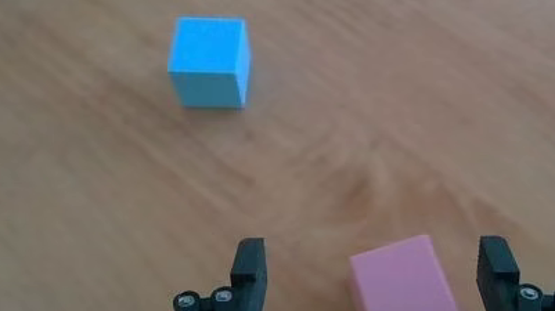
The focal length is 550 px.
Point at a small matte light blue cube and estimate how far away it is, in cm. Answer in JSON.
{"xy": [211, 57], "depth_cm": 23.7}
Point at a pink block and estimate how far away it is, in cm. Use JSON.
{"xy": [404, 299], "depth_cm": 18.6}
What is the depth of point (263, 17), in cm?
28.8
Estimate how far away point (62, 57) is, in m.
0.272
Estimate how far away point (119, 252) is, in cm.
22.3
